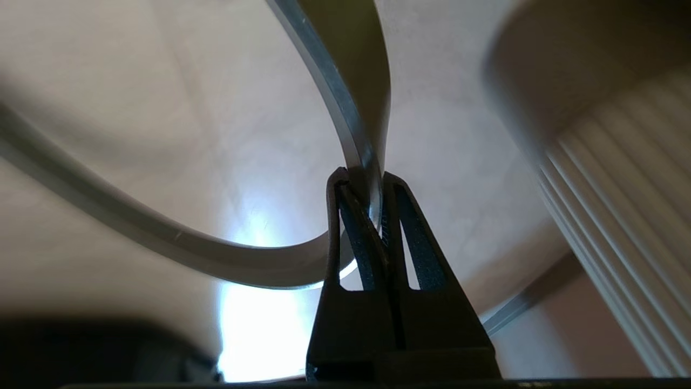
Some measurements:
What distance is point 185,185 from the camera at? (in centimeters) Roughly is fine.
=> I'd estimate 29 centimeters.
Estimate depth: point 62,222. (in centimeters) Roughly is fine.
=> I'd say 29 centimeters.
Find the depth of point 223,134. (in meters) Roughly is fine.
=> Its depth is about 0.25 meters.
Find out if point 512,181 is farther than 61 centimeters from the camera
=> No.
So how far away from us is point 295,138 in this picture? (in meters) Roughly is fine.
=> It's about 0.27 meters away.
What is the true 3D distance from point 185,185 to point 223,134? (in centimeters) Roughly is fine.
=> Close to 7 centimeters.
